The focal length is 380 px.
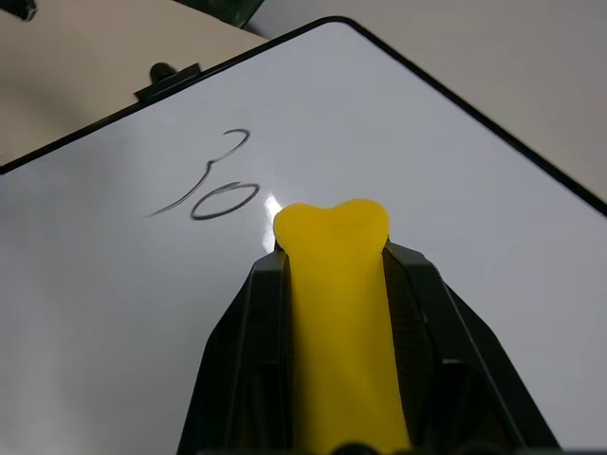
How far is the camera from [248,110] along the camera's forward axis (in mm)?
165

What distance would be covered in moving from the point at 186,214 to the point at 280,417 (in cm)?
9.5

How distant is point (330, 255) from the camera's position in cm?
9.7

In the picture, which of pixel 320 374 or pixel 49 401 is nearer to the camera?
pixel 320 374

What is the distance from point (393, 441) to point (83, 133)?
6.86 inches

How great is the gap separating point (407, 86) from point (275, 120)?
6.5cm

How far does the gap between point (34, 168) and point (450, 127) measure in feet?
0.589

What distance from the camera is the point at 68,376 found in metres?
0.117

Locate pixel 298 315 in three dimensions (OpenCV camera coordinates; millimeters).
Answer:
(0, 21, 89)

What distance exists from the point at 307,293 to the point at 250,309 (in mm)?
23

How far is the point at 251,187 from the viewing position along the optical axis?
0.145 m

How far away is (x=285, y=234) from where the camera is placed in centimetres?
10.2

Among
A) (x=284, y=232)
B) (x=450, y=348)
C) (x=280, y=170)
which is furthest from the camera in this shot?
(x=280, y=170)

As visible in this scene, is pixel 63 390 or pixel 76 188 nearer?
pixel 63 390

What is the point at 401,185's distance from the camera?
14.0 cm

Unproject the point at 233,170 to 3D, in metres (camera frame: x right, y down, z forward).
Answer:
(-0.026, -0.023, 0.150)

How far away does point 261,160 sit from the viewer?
15.1cm

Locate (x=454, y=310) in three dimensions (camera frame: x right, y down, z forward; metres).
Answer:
(0.029, 0.015, 0.069)

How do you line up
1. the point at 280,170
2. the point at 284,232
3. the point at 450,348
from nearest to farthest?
the point at 450,348 → the point at 284,232 → the point at 280,170

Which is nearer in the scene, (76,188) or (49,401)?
(49,401)

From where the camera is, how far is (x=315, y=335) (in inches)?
3.37

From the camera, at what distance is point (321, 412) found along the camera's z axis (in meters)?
0.078

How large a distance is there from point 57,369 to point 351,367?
0.098 m
